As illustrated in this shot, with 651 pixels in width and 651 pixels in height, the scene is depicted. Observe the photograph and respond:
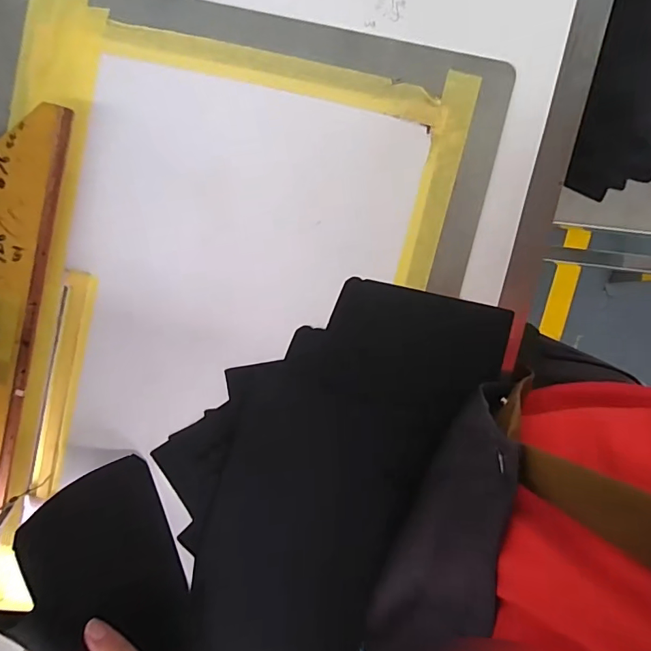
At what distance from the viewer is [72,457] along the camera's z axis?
13.51 inches

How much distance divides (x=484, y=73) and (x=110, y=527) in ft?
1.374

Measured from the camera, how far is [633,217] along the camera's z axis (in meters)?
0.582

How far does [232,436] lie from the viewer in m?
0.330

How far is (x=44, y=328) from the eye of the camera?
0.325 m

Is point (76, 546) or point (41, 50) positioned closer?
point (76, 546)

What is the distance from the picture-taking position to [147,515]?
0.332 meters

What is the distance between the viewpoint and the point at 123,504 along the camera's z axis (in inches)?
12.53

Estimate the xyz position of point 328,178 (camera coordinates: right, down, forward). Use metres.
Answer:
(0.002, -0.107, 0.330)

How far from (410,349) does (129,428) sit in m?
0.226

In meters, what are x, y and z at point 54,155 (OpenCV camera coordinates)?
(-0.190, -0.119, 0.309)

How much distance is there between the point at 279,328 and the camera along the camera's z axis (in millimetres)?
334

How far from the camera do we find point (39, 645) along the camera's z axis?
0.258 m

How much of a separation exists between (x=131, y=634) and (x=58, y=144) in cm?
35.6

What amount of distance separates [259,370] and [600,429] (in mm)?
219

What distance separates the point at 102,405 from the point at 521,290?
332 mm

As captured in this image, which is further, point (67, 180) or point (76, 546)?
point (67, 180)

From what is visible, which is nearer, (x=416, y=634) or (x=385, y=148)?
(x=416, y=634)

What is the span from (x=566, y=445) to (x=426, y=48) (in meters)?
0.280

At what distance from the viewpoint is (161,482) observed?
34.2cm

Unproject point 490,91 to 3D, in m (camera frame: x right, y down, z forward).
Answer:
(0.116, -0.165, 0.327)
